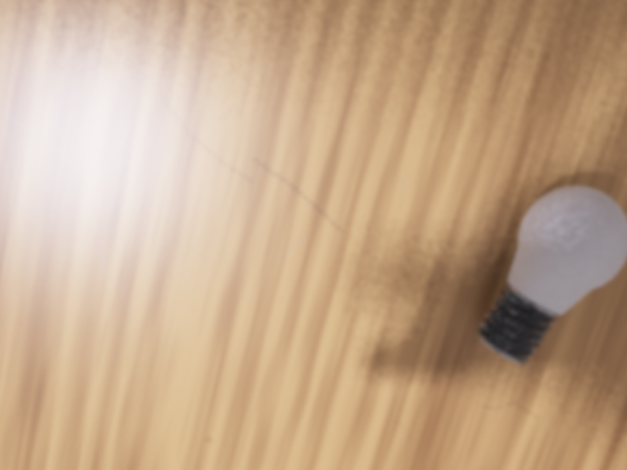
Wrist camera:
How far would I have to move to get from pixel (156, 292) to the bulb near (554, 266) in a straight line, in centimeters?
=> approx. 9.2 centimeters
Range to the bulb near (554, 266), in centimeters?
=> approx. 20.7 centimeters
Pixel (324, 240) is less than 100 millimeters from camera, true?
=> no
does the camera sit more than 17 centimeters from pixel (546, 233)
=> yes
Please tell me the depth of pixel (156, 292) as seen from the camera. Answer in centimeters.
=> approx. 23.3 centimeters
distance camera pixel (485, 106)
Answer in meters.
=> approx. 0.221 meters
